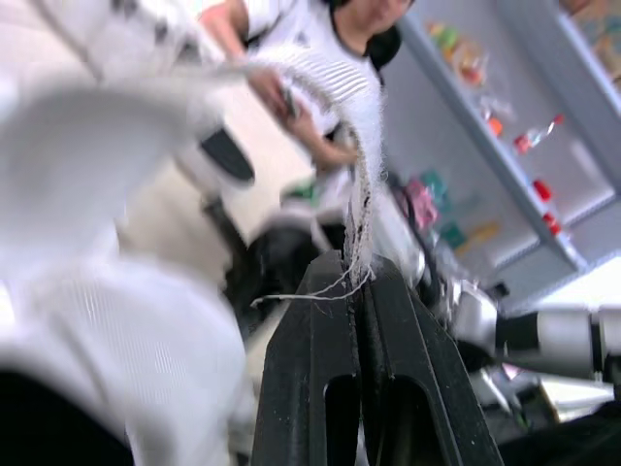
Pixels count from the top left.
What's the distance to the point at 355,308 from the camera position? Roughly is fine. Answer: approximately 71 millimetres
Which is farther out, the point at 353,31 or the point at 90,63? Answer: the point at 353,31
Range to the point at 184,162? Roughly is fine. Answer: approximately 325 millimetres
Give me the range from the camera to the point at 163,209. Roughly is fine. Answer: approximately 285 millimetres
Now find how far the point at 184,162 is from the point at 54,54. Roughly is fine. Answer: approximately 120 millimetres
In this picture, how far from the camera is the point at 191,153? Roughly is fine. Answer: approximately 322 millimetres
